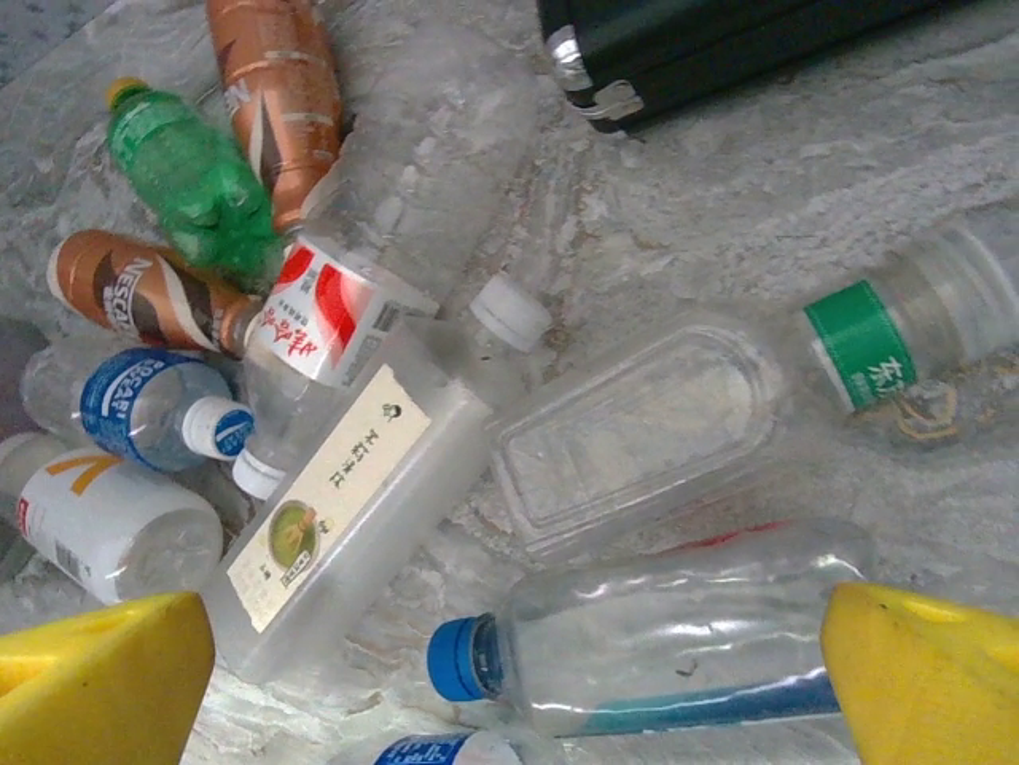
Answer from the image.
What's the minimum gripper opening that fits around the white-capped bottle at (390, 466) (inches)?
about 2.5 inches
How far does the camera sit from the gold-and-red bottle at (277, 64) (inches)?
about 12.0 inches
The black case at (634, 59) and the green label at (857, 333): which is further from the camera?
the black case
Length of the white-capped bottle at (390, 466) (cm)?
about 20.3 centimetres
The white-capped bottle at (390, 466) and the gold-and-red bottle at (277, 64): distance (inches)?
about 8.4 inches
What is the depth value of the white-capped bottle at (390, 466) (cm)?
about 23.8 centimetres
